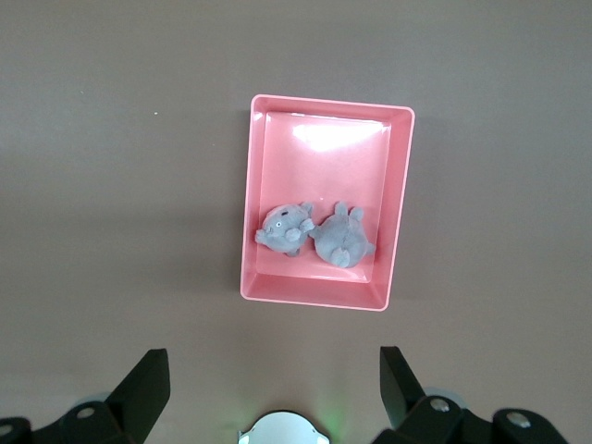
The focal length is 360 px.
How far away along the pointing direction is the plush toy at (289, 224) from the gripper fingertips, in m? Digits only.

0.427

